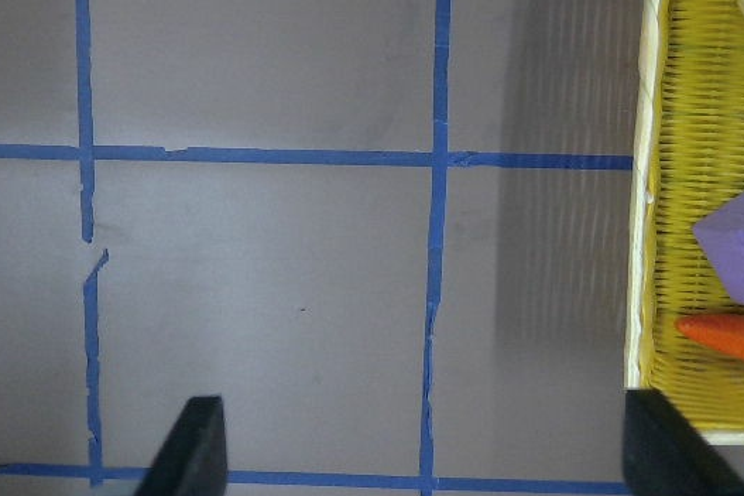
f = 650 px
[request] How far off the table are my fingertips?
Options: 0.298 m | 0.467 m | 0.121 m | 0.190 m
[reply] 0.298 m
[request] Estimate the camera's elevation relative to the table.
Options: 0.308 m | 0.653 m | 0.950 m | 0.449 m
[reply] 0.449 m
